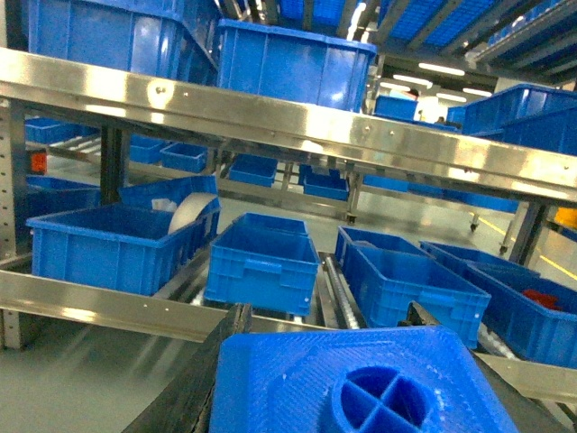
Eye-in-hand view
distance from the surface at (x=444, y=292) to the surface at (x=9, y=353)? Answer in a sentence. That's roughly 1.41 m.
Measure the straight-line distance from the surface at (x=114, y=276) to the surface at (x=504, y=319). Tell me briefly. Looks like 1.21 m.
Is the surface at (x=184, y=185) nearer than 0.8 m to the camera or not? no
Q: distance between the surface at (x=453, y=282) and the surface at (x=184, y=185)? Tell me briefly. About 1.08 m apart.
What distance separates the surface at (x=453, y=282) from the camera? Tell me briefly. 1.26 m.
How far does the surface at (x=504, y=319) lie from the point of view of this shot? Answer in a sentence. I'd say 1.19 m.
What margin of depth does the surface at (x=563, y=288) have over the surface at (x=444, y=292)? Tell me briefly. Just about 0.37 m.
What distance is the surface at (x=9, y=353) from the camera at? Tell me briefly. Roughly 1.21 m from the viewpoint.
